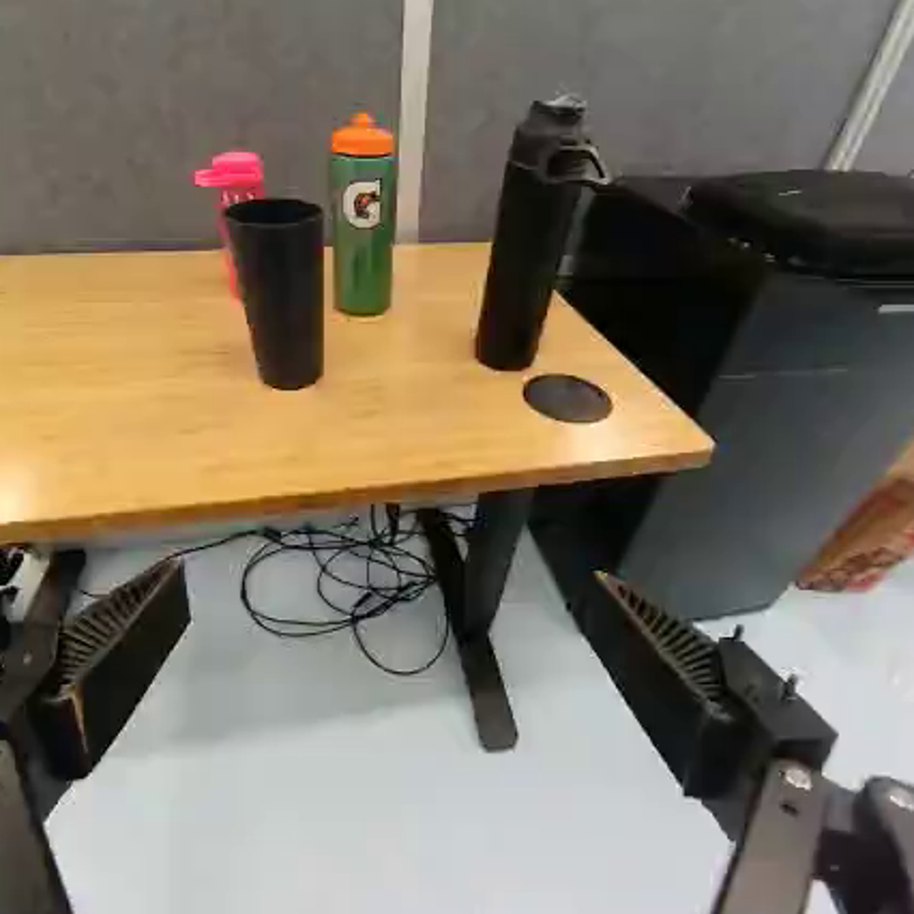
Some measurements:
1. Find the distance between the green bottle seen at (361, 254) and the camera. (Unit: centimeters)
62.7 centimeters
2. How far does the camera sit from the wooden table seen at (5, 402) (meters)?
0.509 meters
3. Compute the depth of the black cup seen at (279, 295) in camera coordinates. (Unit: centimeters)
46.9 centimeters
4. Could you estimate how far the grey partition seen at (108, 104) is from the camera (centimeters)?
73.1 centimeters
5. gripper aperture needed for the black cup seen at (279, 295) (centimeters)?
8.0 centimeters
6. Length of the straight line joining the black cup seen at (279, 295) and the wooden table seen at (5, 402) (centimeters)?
30.1 centimeters
